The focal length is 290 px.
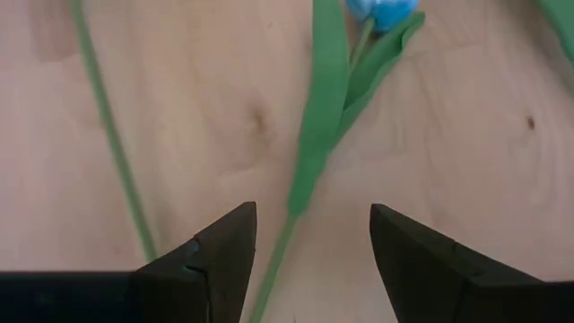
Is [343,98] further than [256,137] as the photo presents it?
No

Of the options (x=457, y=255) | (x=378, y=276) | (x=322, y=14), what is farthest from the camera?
(x=378, y=276)

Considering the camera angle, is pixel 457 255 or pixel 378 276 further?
pixel 378 276

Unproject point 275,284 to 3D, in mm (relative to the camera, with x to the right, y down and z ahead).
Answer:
(-6, 60, 144)

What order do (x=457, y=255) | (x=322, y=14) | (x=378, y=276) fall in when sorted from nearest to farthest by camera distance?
(x=457, y=255)
(x=322, y=14)
(x=378, y=276)

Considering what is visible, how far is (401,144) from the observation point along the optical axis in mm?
148

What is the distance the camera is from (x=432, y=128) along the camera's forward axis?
0.15m

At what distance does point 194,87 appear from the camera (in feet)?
0.51

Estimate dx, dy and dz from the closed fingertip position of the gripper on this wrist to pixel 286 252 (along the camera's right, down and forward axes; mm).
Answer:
(-12, 26, 35)

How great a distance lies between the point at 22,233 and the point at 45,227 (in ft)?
0.04

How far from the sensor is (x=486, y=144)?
0.15m

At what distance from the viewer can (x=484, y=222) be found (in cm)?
14.4

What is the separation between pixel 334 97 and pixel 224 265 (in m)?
0.09

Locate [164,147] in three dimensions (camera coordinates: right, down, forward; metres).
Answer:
(-0.065, -0.008, 0.152)

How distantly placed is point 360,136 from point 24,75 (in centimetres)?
18.4

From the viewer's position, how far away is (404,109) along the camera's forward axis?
149mm

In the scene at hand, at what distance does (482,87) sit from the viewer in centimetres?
14.9

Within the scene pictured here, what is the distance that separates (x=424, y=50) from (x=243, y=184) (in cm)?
11.7

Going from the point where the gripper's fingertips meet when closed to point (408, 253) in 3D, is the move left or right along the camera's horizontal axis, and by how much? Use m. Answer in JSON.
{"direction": "right", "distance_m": 0.022}

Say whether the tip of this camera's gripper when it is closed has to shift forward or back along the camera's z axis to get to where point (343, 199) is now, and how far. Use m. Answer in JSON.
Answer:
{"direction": "forward", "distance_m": 0.037}

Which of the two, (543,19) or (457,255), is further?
(543,19)

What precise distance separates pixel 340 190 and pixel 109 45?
0.480ft

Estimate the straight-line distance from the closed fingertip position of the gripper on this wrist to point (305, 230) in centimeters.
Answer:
3.9

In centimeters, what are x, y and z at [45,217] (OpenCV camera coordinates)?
(-12.9, 2.9, 15.3)

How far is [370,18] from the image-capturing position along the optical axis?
125 millimetres

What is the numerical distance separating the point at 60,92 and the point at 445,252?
19.3cm

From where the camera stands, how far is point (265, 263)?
14.4 centimetres
